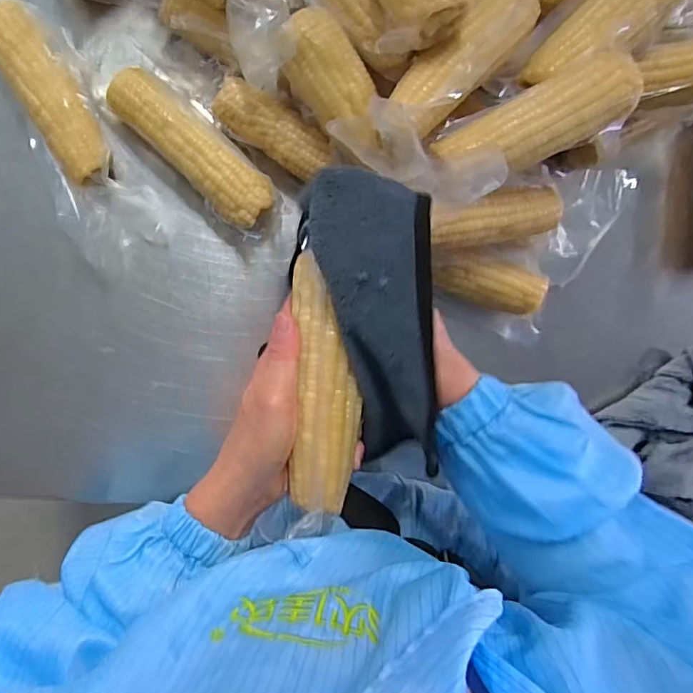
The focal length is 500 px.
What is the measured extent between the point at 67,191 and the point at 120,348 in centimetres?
14.9

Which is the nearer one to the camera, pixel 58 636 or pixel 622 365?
pixel 58 636

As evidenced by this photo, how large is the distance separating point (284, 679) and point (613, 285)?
48.3cm

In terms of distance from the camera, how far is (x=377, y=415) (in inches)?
13.46

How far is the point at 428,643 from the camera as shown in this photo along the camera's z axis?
20.5cm

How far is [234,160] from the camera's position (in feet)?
1.325

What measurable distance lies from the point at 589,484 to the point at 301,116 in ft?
1.097

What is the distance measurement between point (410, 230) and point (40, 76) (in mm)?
325

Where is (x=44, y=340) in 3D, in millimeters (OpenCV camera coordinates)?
(-278, -6, 427)

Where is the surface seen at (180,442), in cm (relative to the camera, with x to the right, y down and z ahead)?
(-17.1, 9.6, 49.3)

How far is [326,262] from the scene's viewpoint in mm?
301

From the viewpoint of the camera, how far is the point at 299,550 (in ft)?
0.983

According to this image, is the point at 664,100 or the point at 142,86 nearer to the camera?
the point at 142,86

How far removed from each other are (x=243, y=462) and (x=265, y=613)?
0.291 feet

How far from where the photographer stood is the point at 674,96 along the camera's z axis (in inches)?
17.65

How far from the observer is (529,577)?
13.03 inches

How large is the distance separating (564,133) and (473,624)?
12.57 inches

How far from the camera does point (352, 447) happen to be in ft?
1.074

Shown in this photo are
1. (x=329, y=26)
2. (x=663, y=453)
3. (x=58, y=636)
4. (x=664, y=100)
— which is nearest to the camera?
(x=58, y=636)

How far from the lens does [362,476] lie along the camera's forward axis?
1.455ft

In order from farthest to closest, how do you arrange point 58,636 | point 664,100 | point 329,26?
point 664,100 > point 329,26 > point 58,636

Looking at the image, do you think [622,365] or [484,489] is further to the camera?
[622,365]

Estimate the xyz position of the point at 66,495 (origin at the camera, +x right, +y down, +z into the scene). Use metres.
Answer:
(-0.274, 0.144, 0.464)
